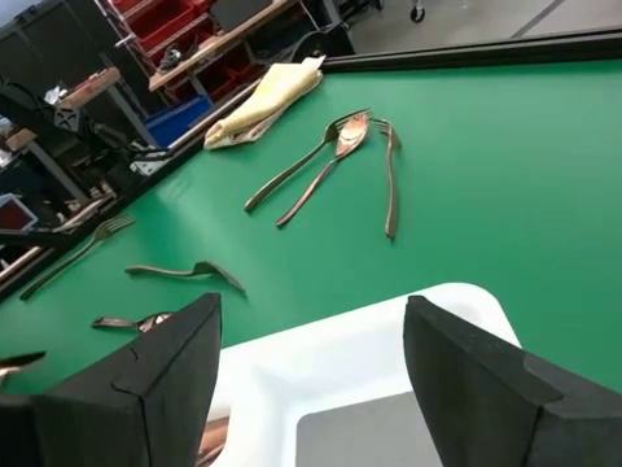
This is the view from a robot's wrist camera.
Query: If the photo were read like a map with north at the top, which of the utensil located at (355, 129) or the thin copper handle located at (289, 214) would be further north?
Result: the utensil
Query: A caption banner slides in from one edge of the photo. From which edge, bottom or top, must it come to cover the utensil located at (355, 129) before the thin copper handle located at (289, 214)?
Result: top
